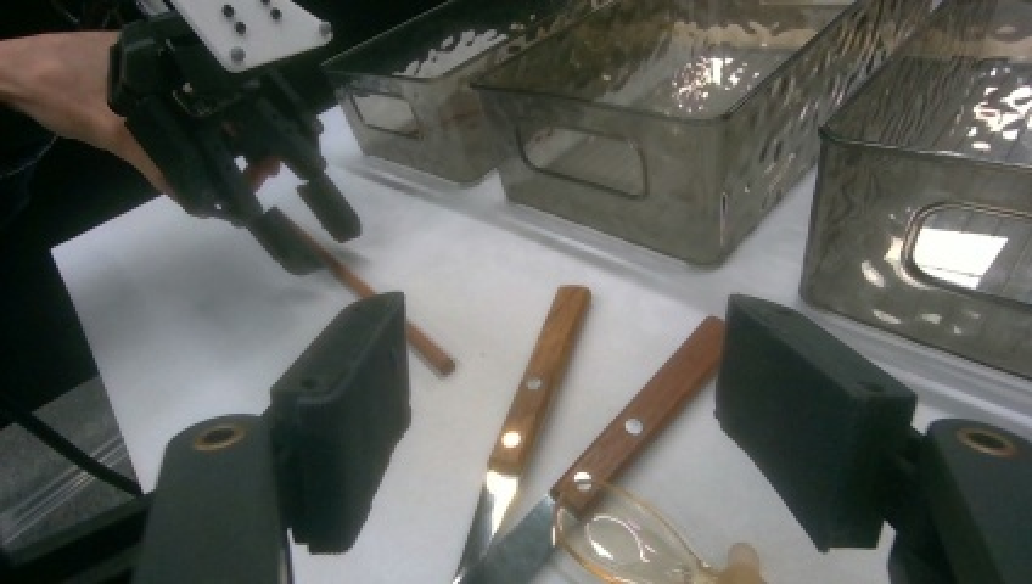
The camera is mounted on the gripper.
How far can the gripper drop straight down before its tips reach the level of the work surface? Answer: about 0.096 meters
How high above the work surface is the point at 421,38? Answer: about 0.060 meters
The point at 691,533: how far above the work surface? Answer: about 0.000 meters
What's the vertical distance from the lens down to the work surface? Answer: about 0.175 meters
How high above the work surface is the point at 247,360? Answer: about 0.000 meters
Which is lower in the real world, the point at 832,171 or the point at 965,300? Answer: the point at 965,300
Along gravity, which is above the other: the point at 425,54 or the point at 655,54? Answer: the point at 425,54
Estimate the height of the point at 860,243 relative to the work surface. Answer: about 0.041 meters
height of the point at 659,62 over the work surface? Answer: about 0.015 meters
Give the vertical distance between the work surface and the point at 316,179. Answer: about 0.052 meters
